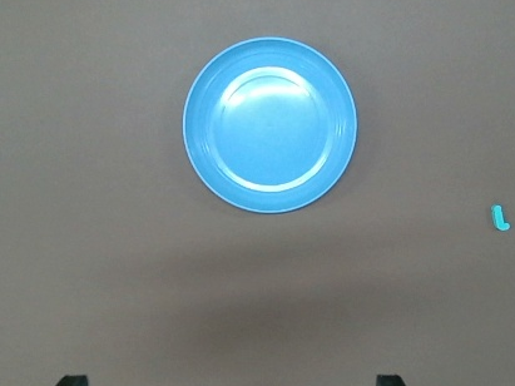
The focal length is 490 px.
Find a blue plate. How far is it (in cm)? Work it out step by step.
Pixel: (270, 122)
Edges: (270, 38), (270, 212)
Size in the image = 212 - 38 = 174 px
Actual size ≈ 19.6 cm
Depth = focal length * actual size / size in the image = 490 * 19.6 / 174 = 55.2 cm
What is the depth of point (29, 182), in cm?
58.5
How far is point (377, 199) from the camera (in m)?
0.58
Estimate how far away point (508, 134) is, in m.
0.57
